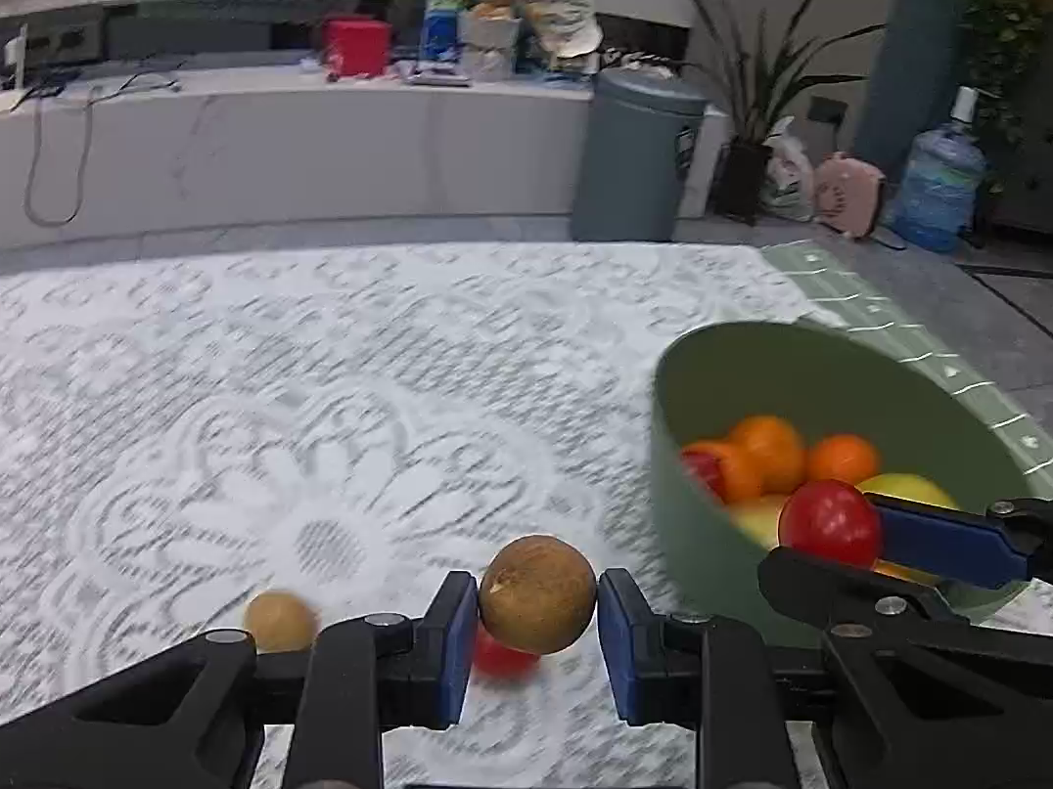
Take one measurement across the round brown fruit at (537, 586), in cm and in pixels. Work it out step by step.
Actual span ≈ 2.5 cm
Edge pixels: (537, 536), (537, 653)
Span in pixels = 653 - 536 = 117 px
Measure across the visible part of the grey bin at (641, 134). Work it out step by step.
Actual span ≈ 23.4 cm
Edge pixels: (583, 150), (688, 170)
Span in pixels = sqrt((688 - 583)^2 + (170 - 150)^2) = 107 px
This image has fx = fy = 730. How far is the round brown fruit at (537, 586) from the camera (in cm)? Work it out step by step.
Depth = focal length * actual span / span in pixels = 730 * 2.5 / 117 = 15.6 cm
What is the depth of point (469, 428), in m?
0.389
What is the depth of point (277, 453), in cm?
34.7
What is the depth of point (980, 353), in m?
1.601
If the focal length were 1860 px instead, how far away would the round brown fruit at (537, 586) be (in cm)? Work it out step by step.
Depth = focal length * actual span / span in pixels = 1860 * 2.5 / 117 = 39.7 cm
